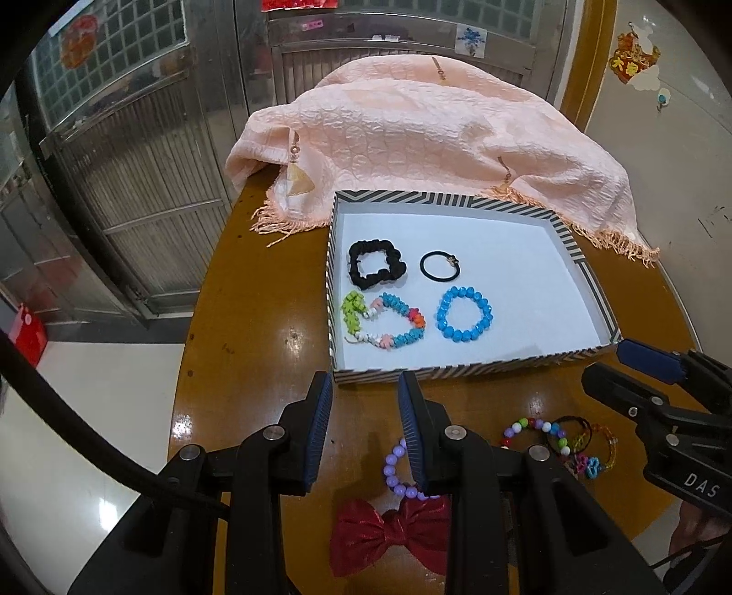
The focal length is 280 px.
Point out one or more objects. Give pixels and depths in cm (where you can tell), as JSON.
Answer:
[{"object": "red bow", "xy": [389, 538], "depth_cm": 14.9}, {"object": "striped-rim white tray", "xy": [458, 369], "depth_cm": 21.0}, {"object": "thin black hair tie", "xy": [440, 264]}, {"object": "round wooden table", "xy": [256, 321], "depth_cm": 26.7}, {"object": "peach fringed cloth", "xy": [426, 151], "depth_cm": 35.9}, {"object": "purple bead bracelet", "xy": [390, 467]}]

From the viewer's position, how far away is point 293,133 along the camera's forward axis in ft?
0.98

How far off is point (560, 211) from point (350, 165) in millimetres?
370

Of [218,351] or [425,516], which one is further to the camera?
[218,351]

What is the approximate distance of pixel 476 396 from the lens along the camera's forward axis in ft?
0.75

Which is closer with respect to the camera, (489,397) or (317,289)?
(489,397)

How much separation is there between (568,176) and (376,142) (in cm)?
31.9

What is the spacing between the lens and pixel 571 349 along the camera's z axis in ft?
0.83

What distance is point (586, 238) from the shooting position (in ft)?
1.22

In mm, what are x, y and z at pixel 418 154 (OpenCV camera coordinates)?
(77, -223, 365)

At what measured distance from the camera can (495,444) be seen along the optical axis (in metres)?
0.20

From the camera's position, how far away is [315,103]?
0.31 m

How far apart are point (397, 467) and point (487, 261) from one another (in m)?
0.25

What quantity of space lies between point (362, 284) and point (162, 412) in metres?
1.19

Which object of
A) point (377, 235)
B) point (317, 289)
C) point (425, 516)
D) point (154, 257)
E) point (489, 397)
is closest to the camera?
point (425, 516)

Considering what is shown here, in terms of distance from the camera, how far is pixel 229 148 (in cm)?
59.4

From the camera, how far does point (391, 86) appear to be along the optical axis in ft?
1.25

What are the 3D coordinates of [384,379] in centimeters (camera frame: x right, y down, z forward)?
(1.4, 5.7, 21.9)
